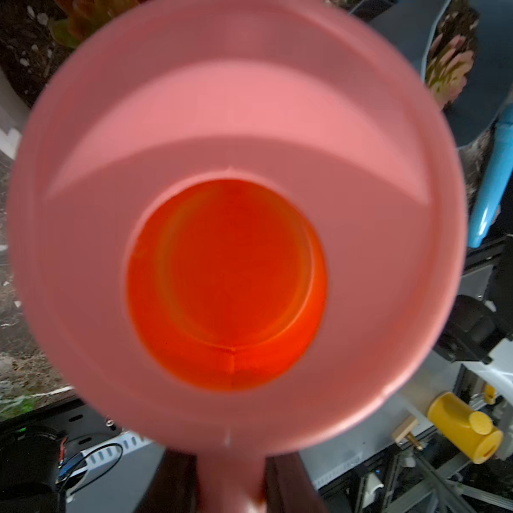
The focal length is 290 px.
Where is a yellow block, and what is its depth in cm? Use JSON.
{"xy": [467, 426], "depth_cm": 64.5}
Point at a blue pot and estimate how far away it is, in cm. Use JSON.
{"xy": [407, 24], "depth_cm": 23.8}
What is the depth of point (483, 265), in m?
0.618
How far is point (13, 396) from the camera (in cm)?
32.3
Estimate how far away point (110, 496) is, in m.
0.418
